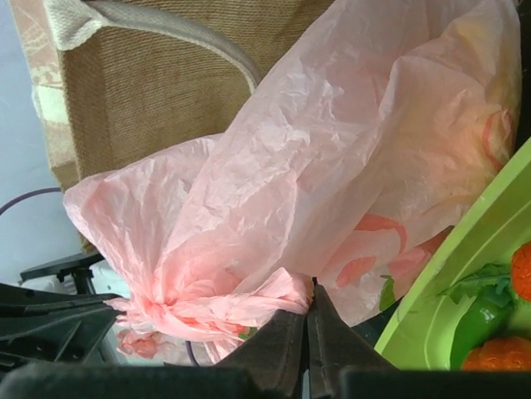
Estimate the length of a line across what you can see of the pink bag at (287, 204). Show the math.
True size ≈ 35.4 cm
Edge pixels: (123, 321), (518, 42)
Apparent size = sqrt((518 - 123)^2 + (321 - 42)^2) = 484 px
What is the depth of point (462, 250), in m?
0.282
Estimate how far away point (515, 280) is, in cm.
29.0
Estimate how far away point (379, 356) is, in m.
0.081
